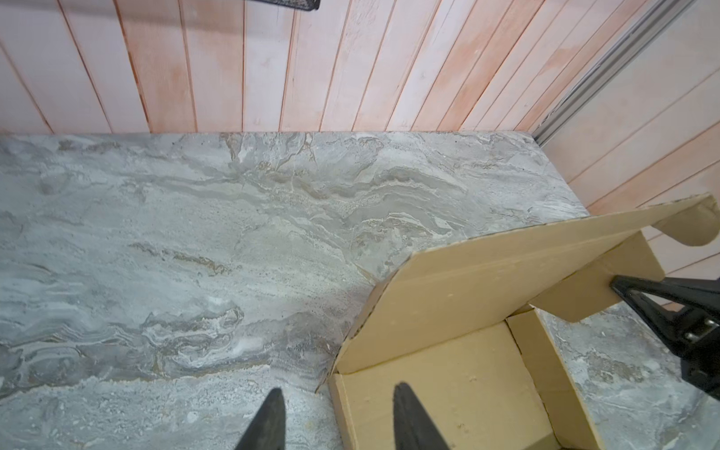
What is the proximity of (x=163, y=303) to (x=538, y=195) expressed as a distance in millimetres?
732

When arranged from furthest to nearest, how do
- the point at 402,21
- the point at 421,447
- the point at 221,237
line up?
the point at 402,21 → the point at 221,237 → the point at 421,447

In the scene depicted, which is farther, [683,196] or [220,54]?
[683,196]

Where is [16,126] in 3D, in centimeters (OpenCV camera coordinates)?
(-45.8, -12.3, 36.7)

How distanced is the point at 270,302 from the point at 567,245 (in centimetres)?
31.4

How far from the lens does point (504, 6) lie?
522 millimetres

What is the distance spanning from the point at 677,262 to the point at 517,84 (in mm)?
474

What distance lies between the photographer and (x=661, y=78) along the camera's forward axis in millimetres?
654

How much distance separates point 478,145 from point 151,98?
64.7cm

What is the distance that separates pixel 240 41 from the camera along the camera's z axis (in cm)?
40.2

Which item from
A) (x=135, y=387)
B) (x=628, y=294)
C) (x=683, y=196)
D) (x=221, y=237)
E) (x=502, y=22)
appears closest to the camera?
(x=135, y=387)

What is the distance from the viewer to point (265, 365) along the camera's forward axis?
0.34m

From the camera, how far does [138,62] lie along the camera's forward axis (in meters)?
0.37

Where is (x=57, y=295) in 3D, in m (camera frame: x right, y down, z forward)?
(-0.328, 0.071, 0.298)

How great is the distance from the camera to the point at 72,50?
13.16 inches

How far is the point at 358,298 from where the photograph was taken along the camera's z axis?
419 mm

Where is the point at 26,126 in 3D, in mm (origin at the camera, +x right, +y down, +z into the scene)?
(-450, -125, 372)

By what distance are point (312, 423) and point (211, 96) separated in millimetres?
440

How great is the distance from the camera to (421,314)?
0.26 metres

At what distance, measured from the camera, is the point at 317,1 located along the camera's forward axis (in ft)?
0.82

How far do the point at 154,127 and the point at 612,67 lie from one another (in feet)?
3.02

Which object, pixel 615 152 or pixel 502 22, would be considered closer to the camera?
pixel 502 22

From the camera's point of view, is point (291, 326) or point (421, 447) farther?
point (291, 326)
